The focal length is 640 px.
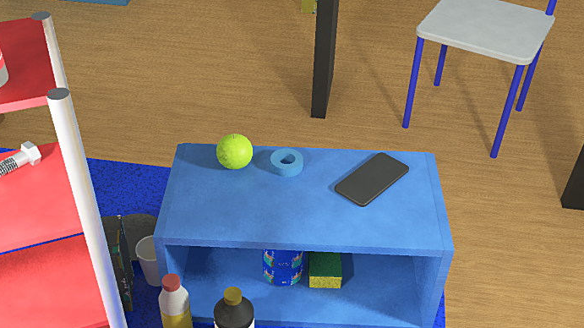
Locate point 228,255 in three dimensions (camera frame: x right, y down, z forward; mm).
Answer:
(-130, 188, 1297)

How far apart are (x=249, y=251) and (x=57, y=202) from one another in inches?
25.44

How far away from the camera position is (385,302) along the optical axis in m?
1.218

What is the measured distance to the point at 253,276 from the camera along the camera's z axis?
4.121ft

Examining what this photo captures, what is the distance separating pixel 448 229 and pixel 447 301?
1.039 m

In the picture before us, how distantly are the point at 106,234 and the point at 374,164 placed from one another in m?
0.503

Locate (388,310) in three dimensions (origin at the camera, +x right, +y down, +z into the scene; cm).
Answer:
(18.2, 27.7, 120.3)

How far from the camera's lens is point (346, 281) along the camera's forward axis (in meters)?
1.253

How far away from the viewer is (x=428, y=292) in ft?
3.761

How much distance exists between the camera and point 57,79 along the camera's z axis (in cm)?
72.2

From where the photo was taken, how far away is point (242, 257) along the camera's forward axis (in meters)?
1.294

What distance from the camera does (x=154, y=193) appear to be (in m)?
1.458

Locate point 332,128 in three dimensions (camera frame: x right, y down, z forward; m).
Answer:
(0.172, -0.148, 2.712)

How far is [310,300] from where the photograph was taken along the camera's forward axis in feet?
3.989

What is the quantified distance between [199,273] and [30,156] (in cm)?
58.3

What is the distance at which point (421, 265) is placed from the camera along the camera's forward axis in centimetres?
121.8

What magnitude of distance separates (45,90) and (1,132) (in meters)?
2.294
